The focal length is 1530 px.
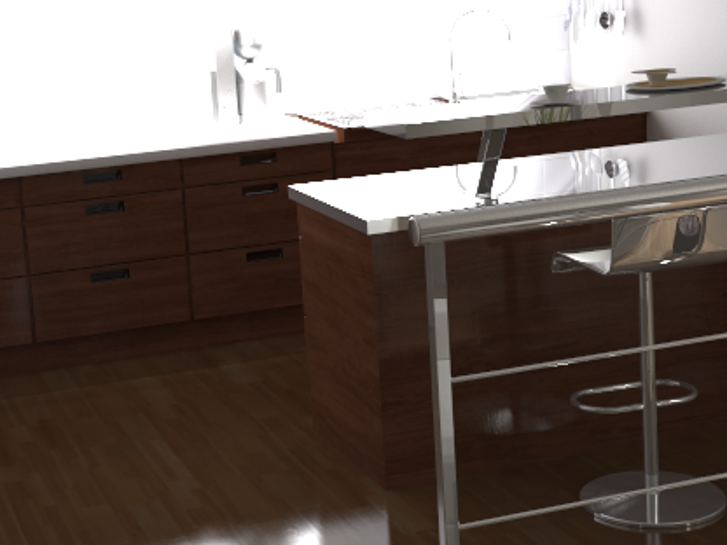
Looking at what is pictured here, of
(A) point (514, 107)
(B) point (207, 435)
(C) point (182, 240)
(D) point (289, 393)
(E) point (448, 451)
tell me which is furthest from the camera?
(C) point (182, 240)

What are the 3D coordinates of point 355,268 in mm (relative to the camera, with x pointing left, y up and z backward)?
(25, 16, -4434)

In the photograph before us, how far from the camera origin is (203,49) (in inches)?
245

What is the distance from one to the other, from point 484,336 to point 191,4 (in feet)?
8.19

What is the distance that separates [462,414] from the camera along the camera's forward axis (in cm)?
450

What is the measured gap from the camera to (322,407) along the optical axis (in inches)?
193

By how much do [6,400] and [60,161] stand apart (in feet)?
2.92

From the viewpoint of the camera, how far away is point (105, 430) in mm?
5075

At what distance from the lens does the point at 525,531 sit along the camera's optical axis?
13.5 feet

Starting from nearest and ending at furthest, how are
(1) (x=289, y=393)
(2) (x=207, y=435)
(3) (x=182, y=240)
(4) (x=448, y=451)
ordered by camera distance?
(4) (x=448, y=451), (2) (x=207, y=435), (1) (x=289, y=393), (3) (x=182, y=240)

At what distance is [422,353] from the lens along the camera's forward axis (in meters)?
4.41

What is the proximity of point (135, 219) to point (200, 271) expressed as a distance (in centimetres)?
33

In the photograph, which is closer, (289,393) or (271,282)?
(289,393)

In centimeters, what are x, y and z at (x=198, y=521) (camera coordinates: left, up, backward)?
(46, -68, -429)

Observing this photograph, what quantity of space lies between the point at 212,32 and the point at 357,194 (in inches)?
69.9

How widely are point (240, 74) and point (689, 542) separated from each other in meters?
3.00

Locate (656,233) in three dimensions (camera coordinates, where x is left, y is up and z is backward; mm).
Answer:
(-730, 104, -3902)

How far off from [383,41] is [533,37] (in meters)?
0.73

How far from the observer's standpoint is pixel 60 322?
573 centimetres

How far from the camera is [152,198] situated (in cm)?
577

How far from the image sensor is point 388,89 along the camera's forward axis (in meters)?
6.72

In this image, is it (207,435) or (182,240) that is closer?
(207,435)
